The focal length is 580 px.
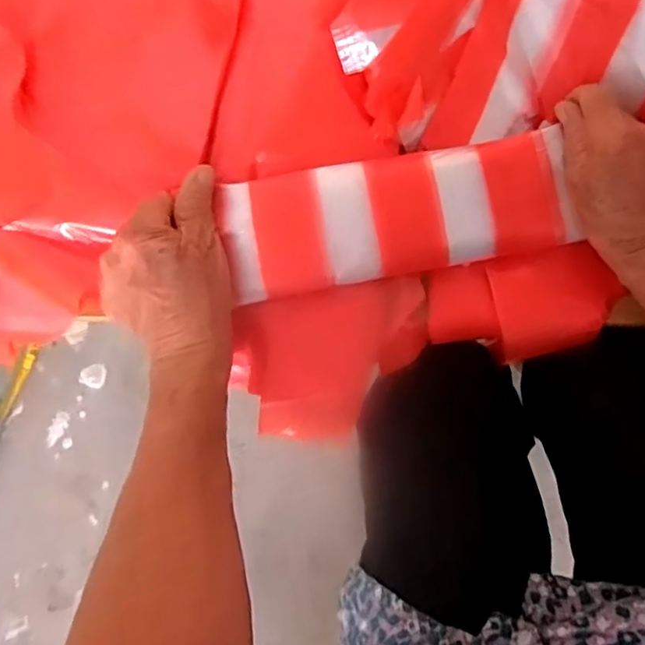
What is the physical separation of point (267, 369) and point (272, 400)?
0.79 inches

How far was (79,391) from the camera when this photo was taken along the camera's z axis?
0.883 metres

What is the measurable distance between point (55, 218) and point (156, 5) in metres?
0.177

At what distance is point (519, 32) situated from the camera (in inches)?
14.64

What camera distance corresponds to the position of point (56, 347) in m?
0.885

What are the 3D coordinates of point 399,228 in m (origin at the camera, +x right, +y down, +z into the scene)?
(0.051, -0.064, 0.366)

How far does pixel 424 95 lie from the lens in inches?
15.00

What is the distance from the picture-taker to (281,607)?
83.8 centimetres

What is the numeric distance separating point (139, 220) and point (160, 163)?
0.237 feet

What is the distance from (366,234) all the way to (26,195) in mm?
233

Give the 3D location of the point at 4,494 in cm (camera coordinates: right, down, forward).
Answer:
(-40.5, 20.6, 87.7)

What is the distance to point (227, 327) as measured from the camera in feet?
1.195

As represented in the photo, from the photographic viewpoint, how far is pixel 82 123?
41.4 centimetres

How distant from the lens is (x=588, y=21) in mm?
343

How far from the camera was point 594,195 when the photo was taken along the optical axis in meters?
0.338

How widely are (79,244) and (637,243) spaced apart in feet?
1.178

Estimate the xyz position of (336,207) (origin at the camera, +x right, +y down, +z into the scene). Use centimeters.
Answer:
(1.1, -7.7, 36.8)
